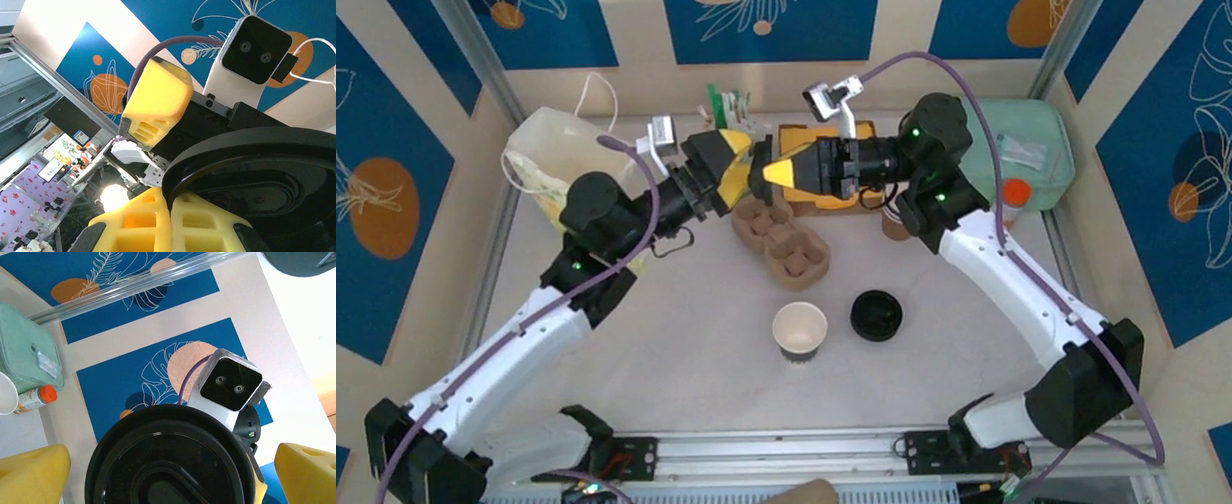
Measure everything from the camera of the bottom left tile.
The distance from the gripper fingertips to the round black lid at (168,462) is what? 0.6 cm.
